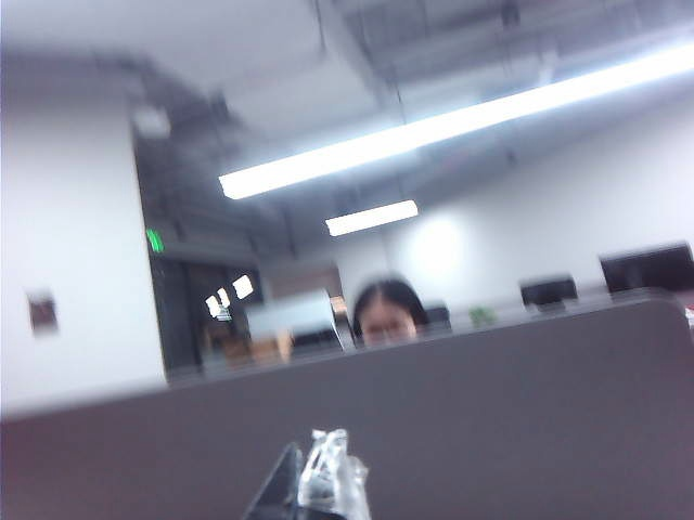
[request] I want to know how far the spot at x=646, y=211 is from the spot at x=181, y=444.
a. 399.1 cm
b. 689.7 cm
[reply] a
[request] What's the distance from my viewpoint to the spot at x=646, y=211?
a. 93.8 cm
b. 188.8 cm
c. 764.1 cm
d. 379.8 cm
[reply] d
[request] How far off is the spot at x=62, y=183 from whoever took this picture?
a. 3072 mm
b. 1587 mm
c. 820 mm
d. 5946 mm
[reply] a
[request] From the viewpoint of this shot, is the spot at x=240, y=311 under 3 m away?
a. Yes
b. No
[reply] b
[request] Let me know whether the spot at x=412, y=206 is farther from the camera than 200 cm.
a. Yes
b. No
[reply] a
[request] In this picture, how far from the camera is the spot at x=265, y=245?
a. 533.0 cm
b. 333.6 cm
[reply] a
